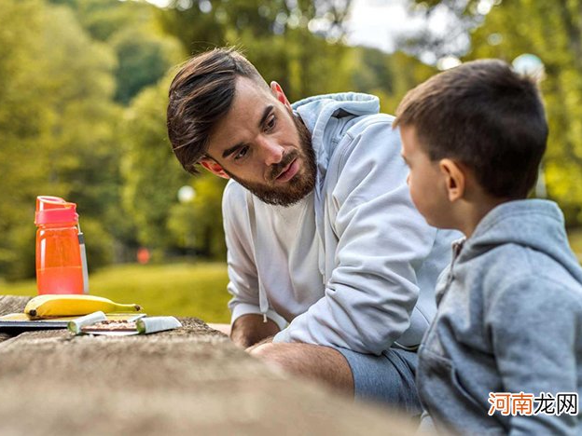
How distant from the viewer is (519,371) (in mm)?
1425

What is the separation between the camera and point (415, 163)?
5.67ft

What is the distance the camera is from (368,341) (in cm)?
221

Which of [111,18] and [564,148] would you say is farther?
[111,18]

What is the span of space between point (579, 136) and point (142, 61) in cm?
3081

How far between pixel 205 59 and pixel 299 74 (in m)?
12.2

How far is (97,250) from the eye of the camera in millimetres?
24347

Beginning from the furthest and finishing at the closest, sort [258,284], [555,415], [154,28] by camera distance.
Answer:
[154,28] → [258,284] → [555,415]

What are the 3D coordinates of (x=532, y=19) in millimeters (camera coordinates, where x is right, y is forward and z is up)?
(4634, 16041, 3828)

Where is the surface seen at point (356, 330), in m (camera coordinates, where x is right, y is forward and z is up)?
(0.17, 2.19, -0.30)

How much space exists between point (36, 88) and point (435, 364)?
18.9 metres

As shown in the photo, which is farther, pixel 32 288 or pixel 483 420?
pixel 32 288

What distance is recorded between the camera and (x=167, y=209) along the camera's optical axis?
35.4 m

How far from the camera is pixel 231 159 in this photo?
2691mm

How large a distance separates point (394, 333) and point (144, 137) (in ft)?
66.5

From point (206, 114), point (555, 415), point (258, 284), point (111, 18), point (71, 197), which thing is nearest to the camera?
point (555, 415)

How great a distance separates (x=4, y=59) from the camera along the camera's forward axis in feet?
56.0

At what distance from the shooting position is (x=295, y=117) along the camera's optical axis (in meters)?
2.77

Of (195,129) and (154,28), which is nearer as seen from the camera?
(195,129)

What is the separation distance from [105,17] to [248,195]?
146ft

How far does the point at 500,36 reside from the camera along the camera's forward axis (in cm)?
1637

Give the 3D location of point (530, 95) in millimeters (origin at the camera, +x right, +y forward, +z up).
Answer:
(473, 1651, 243)

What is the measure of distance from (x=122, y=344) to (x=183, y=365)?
0.27m
